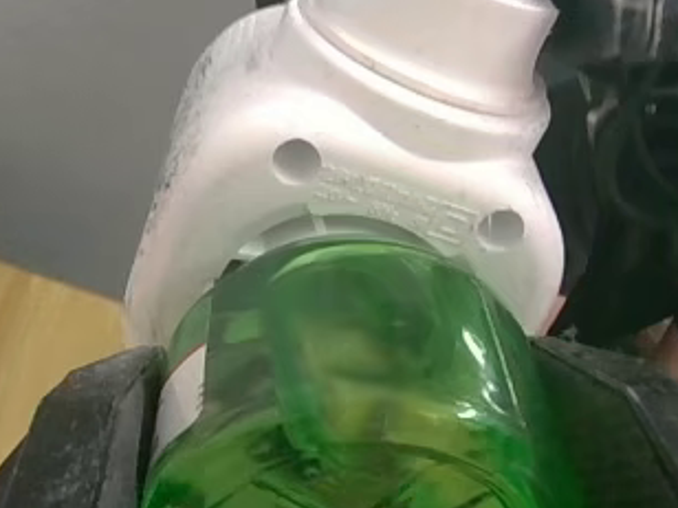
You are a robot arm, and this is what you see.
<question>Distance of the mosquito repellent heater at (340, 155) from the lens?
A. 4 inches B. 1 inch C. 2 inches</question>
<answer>A. 4 inches</answer>
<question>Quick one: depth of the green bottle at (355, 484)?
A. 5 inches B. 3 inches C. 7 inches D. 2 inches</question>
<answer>B. 3 inches</answer>
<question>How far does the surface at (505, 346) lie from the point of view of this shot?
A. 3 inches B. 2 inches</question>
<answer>A. 3 inches</answer>
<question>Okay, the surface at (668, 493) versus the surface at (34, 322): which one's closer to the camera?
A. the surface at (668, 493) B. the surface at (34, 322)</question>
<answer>A. the surface at (668, 493)</answer>
